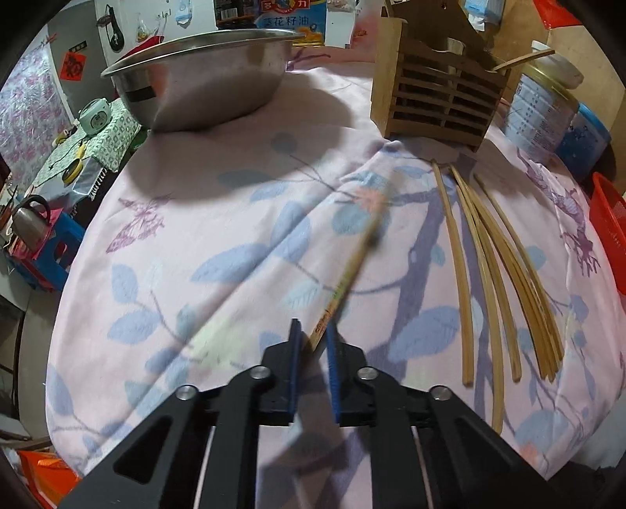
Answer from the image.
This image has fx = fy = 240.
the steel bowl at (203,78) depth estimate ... 6.3 inches
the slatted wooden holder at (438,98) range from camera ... 7.2 inches
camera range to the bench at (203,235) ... 6.3 inches
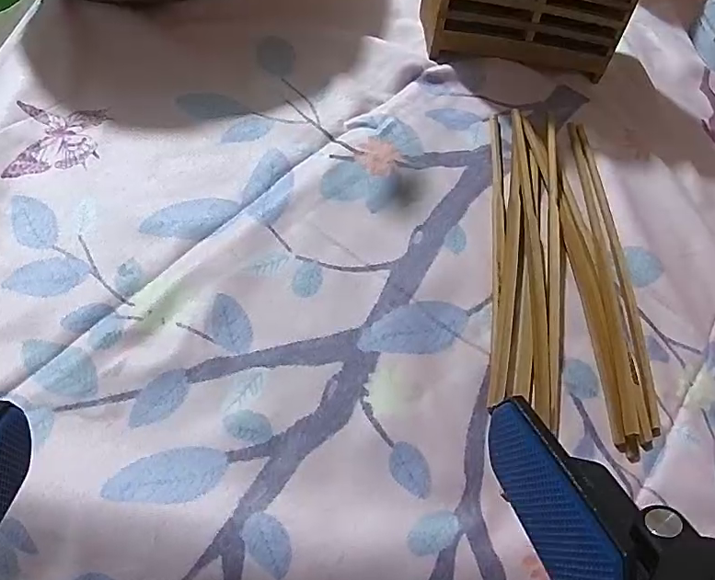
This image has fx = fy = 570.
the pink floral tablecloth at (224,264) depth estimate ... 11.0 inches
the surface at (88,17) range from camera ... 13.6 inches
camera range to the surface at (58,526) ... 7.9 inches
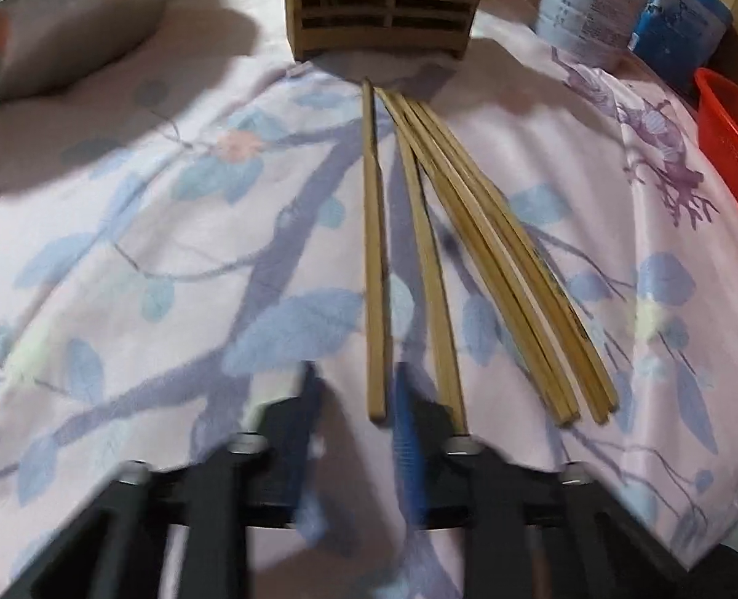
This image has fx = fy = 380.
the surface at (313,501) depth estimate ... 4.3 inches
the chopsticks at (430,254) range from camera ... 6.3 inches
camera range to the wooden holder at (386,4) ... 8.1 inches
